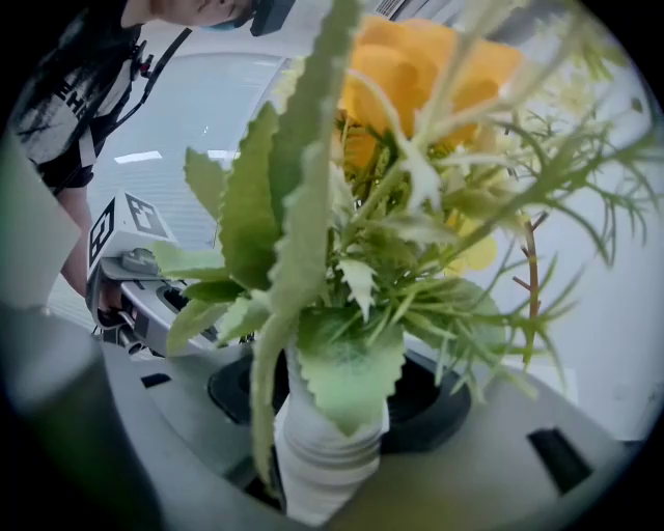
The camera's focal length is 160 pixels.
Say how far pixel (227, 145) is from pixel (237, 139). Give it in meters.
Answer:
~0.051m.
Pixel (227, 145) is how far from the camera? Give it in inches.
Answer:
~17.9in.
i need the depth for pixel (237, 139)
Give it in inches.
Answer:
~18.7in.
